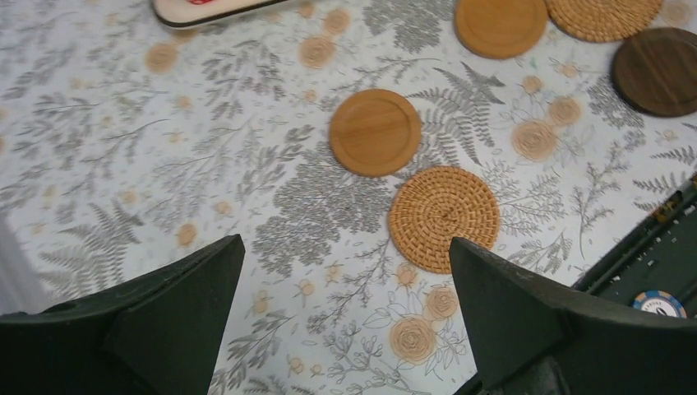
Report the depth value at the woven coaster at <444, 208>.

about 32.5 cm

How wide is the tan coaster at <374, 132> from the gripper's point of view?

about 9.0 cm

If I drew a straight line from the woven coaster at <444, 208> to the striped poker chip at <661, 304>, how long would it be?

about 18.9 cm

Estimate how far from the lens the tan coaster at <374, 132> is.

about 34.7 cm

